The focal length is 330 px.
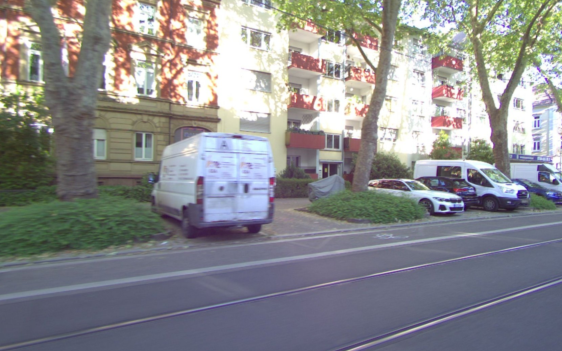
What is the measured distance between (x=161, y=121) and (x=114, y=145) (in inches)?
114

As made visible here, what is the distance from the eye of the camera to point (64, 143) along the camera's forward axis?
7.60 meters

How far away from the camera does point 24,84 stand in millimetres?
15929

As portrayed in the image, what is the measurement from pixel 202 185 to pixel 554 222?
452 inches

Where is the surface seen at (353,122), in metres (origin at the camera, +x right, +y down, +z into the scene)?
(6.42, -4.51, 29.50)

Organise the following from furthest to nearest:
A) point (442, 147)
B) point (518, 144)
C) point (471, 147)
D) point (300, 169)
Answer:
point (518, 144) > point (471, 147) > point (442, 147) > point (300, 169)

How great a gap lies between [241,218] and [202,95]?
14811 millimetres

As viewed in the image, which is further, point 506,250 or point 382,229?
point 382,229

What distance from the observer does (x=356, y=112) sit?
2692 centimetres

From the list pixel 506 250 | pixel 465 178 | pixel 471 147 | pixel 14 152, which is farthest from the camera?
pixel 471 147

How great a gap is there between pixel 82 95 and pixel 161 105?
12.4m

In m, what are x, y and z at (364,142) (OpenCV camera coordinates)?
(3.33, -1.25, 13.40)

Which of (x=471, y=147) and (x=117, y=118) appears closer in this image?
(x=117, y=118)

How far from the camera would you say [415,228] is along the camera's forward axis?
9868 millimetres

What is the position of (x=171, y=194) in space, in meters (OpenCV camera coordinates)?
(-3.02, 0.51, 9.08)

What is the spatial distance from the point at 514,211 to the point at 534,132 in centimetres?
4910

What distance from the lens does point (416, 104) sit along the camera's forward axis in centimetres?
3242

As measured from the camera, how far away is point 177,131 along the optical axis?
20.4m

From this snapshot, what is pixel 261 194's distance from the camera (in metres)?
8.26

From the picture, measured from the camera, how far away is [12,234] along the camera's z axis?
6155 millimetres

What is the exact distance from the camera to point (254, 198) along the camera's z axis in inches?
320

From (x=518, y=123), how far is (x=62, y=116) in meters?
50.3

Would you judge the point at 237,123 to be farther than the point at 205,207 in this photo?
Yes
